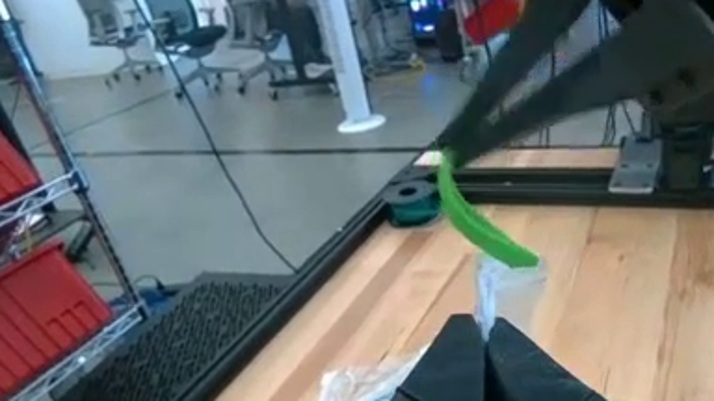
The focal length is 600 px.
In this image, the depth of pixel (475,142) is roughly 182 millimeters.
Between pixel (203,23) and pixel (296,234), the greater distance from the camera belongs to pixel (203,23).
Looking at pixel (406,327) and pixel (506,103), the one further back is pixel (406,327).
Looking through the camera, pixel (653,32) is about 162 millimeters away.
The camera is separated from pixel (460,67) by 4426 millimeters.
